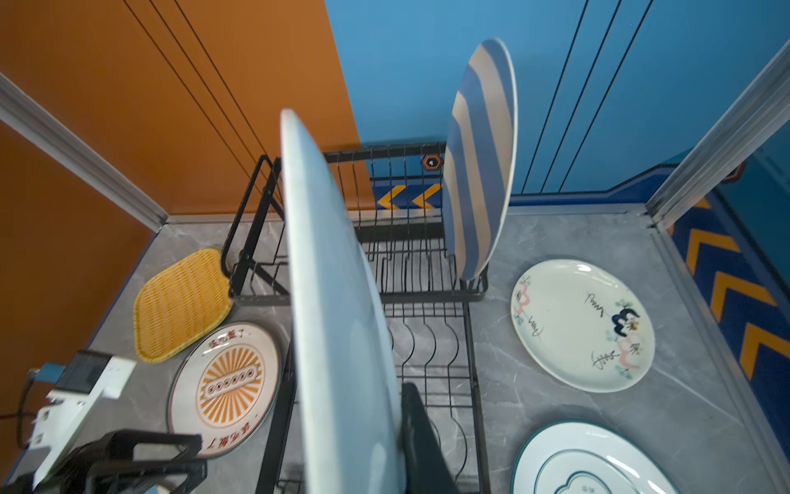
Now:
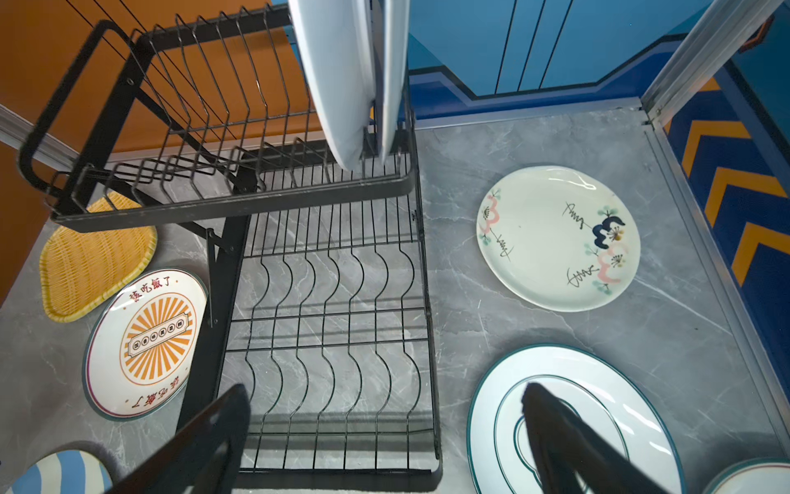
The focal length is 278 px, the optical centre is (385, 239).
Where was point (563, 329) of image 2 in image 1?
[591, 407]
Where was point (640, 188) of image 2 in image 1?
[651, 284]
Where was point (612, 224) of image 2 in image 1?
[629, 315]
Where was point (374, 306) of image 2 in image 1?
[424, 372]
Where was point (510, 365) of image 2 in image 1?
[546, 437]
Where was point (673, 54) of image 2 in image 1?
[670, 174]
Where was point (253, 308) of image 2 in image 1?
hidden
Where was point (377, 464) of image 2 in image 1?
out of view
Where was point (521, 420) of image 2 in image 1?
[558, 492]
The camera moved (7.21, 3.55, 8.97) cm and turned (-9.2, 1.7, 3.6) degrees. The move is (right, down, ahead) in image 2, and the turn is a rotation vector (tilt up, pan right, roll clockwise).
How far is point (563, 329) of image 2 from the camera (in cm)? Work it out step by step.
Same point in image 1: (591, 407)
Lens distortion: small, but non-square pixels can throw off triangulation
Estimated depth ≈ 34.6 cm
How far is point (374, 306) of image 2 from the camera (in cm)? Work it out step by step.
Same point in image 1: (424, 372)
Lens distortion: small, but non-square pixels can throw off triangulation
Estimated depth ≈ 39.0 cm
